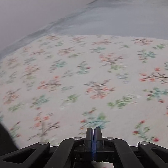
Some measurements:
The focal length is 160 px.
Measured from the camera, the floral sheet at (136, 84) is 25.8 centimeters away.
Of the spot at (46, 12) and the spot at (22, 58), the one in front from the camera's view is the spot at (22, 58).
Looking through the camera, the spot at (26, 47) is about 62.3 centimeters away.
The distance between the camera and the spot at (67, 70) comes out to 36.3 centimeters.
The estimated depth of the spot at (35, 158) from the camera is 7.1 centimeters.
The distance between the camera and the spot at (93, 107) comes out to 24.3 centimeters.
